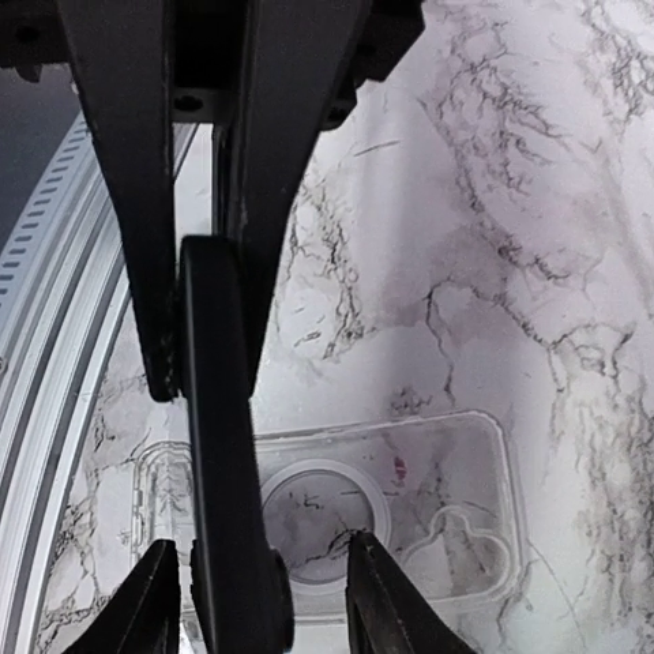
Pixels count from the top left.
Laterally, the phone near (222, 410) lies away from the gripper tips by 0.7cm to the left.
